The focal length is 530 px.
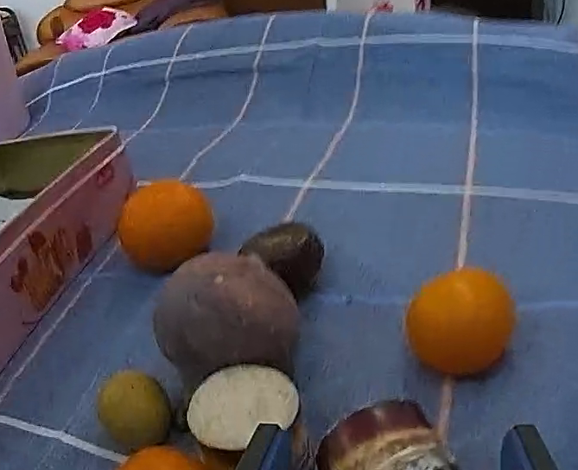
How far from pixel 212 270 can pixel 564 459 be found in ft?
0.402

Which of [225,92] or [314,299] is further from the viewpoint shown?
[225,92]

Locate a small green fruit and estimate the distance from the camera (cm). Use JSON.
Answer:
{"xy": [134, 409], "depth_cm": 15.7}

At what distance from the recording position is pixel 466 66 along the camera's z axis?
36.6cm

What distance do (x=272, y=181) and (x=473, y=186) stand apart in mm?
113

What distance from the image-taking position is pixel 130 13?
133.14 inches

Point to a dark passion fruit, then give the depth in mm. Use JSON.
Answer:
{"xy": [288, 250], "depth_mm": 209}

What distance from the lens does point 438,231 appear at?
0.799 ft

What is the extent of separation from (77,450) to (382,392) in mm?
110

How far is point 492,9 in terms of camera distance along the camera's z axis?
1.578 metres

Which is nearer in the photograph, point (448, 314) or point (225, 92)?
point (448, 314)

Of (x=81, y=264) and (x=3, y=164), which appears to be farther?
(x=3, y=164)

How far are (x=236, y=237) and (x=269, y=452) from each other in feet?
0.551

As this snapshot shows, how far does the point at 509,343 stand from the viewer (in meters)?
0.174

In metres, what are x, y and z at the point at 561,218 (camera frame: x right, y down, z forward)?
(0.132, -0.011, 0.237)

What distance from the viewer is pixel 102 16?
323.4 centimetres

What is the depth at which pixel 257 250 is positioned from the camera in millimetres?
215

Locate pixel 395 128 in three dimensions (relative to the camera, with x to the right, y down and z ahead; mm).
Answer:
(70, -74, 354)

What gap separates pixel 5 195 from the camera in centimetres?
36.3

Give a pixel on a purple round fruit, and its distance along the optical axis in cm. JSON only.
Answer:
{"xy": [227, 314], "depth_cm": 15.6}

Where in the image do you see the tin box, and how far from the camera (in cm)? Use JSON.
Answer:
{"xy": [24, 267], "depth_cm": 22.7}
